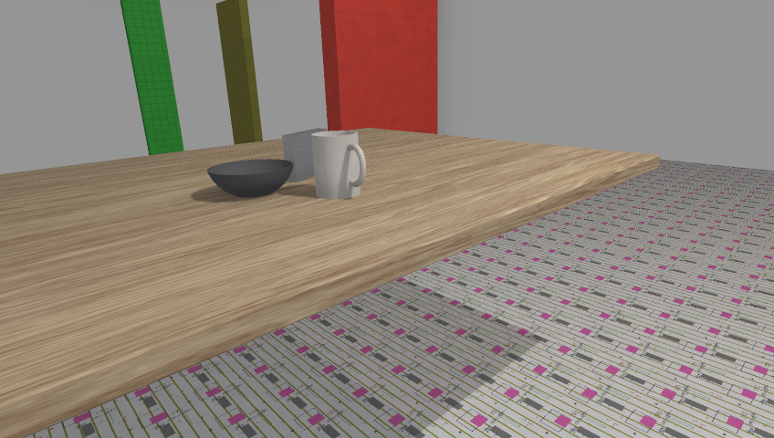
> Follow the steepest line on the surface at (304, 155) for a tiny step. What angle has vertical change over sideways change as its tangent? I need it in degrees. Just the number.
90
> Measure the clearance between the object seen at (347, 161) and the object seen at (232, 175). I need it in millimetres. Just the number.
41
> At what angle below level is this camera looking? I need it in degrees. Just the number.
17
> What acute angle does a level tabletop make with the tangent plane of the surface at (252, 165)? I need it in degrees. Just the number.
67
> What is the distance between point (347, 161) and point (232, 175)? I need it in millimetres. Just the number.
179
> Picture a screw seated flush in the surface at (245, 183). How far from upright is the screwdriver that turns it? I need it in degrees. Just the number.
61
